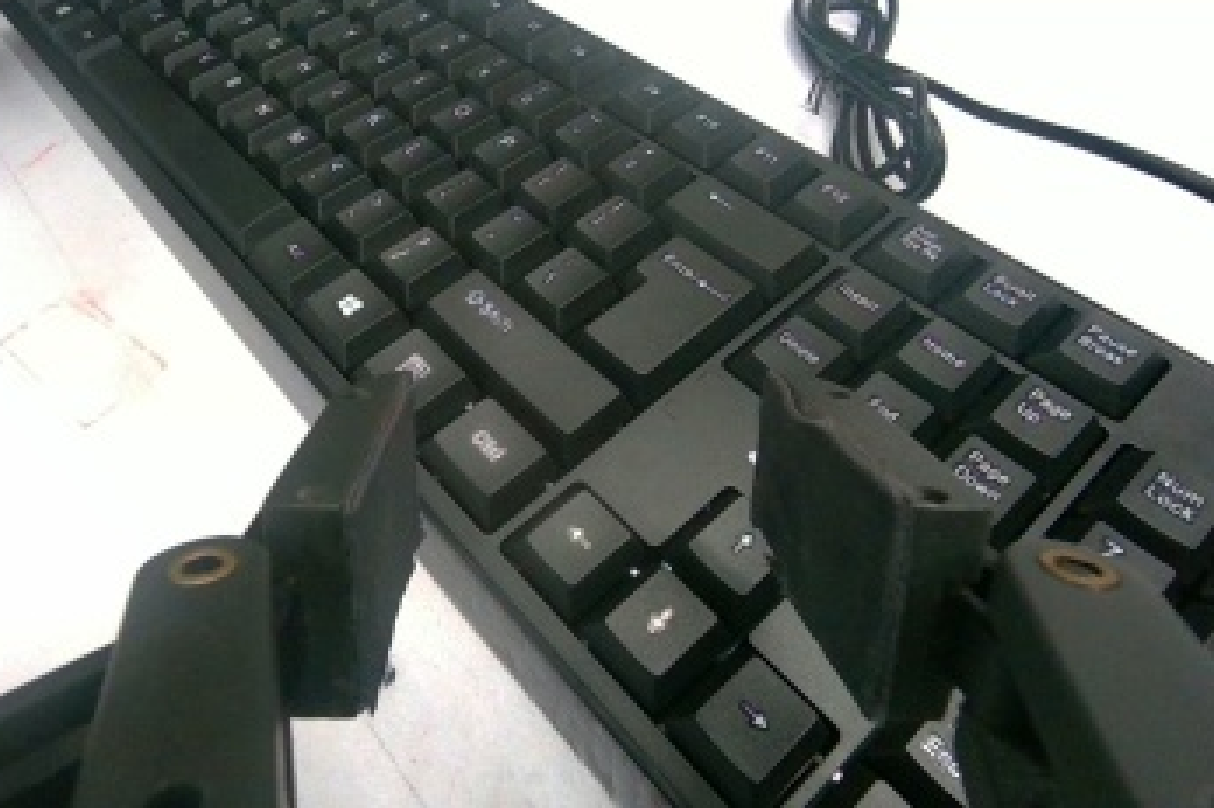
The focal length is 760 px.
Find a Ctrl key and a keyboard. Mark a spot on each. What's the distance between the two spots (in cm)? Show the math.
Ctrl key: pixel (488, 459), depth ~ 13.9 cm
Keyboard: pixel (491, 218), depth ~ 17.9 cm
Difference across the image ~ 5.3 cm
Depth difference = 17.9 - 13.9 = 4.0 cm
Straight-line distance = sqrt(difference across the image**2 + depth difference**2) = sqrt(5.3**2 + 4.0**2) = 6.6 cm
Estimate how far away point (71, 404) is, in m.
0.178
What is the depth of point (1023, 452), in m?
0.131
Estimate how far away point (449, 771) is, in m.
0.126
